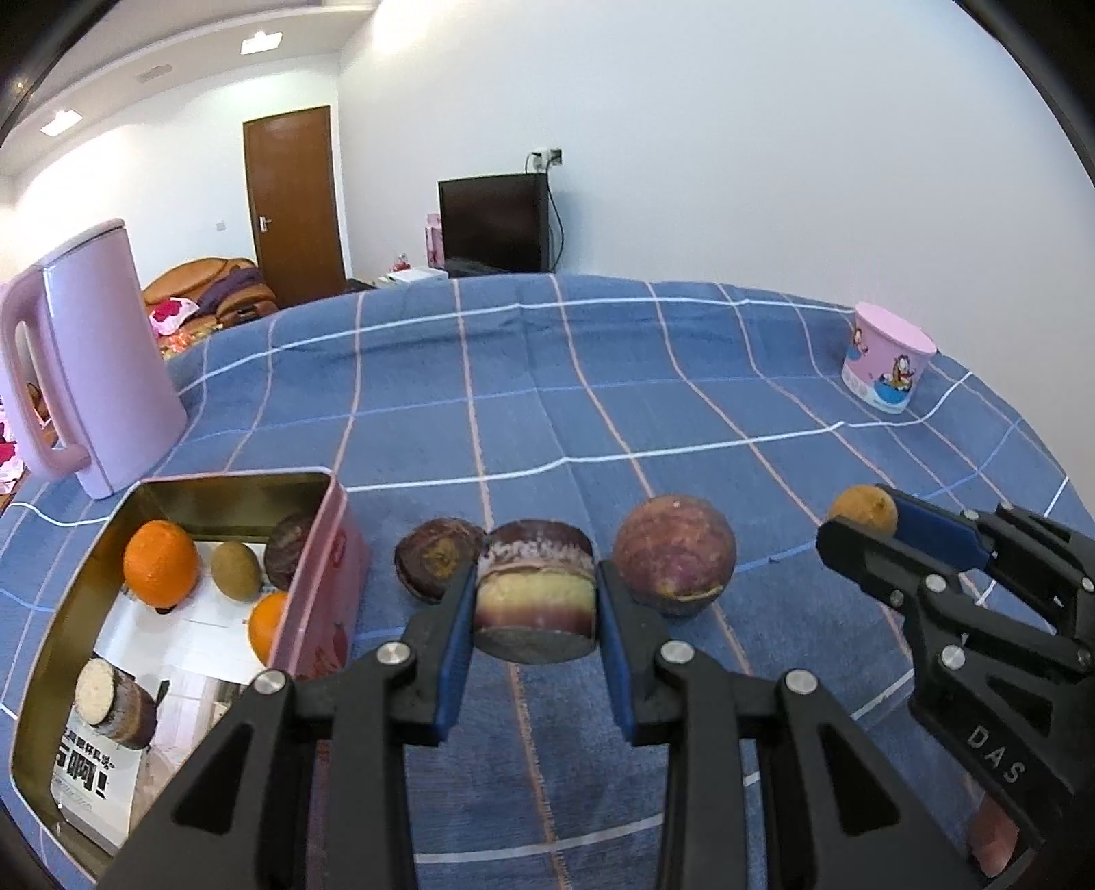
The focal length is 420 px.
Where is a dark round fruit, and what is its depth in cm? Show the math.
Pixel: (428, 557)
Edges: (405, 587), (464, 520)
Size in pixels = sqrt((464 - 405)**2 + (587 - 520)**2) = 89 px
Actual size ~ 3.7 cm
Depth = focal length * actual size / size in pixels = 420 * 3.7 / 89 = 17.5 cm
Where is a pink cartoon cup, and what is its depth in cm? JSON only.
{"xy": [887, 357], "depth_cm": 28.3}
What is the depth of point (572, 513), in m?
0.21
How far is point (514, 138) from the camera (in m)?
1.42
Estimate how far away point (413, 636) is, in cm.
8.5
